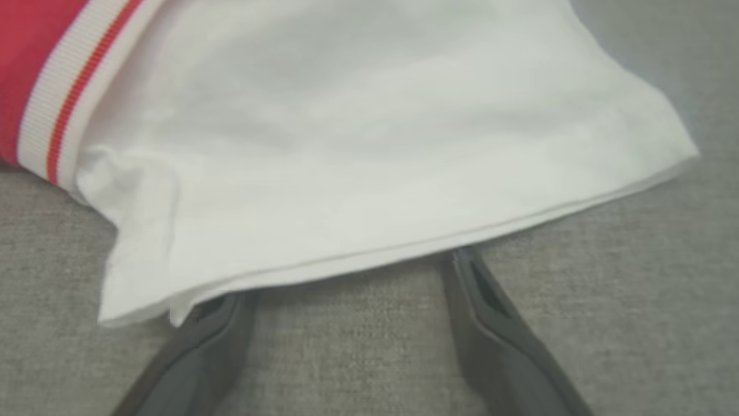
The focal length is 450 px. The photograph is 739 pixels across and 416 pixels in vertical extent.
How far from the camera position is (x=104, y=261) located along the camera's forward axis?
10.0cm

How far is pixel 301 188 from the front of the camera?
0.325ft

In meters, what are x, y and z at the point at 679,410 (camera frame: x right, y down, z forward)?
(0.057, 0.038, 0.088)

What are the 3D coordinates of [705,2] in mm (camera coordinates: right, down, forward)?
(101, -62, 134)

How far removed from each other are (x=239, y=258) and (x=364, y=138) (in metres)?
0.04

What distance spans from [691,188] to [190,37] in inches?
4.66

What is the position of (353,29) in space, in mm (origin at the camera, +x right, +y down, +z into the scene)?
(-4, -41, 102)

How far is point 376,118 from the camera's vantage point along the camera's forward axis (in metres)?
0.10

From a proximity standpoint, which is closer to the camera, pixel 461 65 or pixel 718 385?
pixel 718 385

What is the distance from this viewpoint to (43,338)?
0.303 feet

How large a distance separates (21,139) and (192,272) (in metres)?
0.06

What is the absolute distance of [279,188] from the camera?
0.10 m

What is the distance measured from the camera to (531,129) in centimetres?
10.5

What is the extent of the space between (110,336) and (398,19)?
9.5 centimetres

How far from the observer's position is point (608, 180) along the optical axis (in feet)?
0.34

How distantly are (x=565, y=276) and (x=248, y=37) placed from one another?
8.5 centimetres

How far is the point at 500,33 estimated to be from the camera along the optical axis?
11.3 cm

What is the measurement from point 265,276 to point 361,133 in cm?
3.9

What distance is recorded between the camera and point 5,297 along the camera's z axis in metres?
0.10
